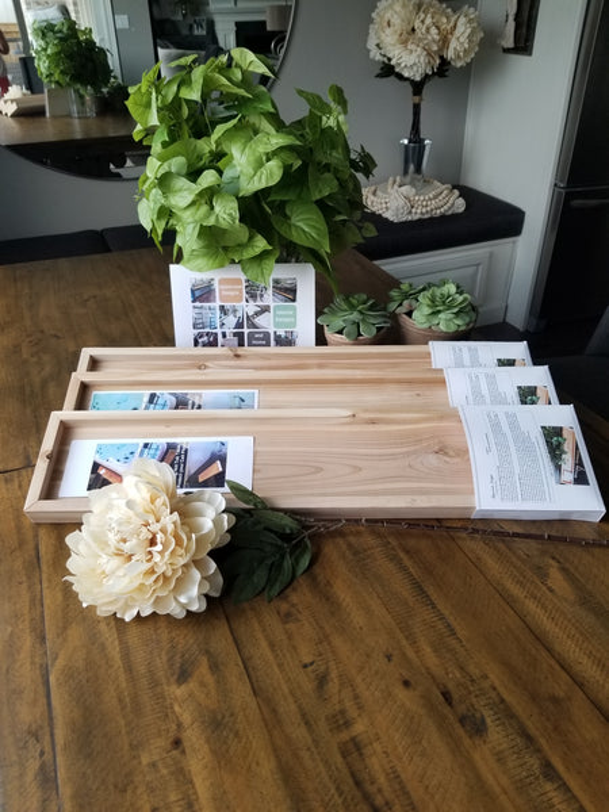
Check which of the printed photo on paper near [169, 451] and the black bench cushion near [445, 228] is farther from the camera.
the black bench cushion
What distance separates the white paper with text near [500, 386] from the camera? Roughly is fine.
approx. 120 cm
Quick question, how long is the printed photo on paper near [169, 451]? Roughly is fine.
approx. 22 cm
Now determine: the stacked wooden tray near [294, 428] or the white flower bouquet near [179, 546], which is farther from the camera?
the stacked wooden tray
7 cm: is the white flower bouquet near [179, 546] wider than that? Reply YES or NO.
YES
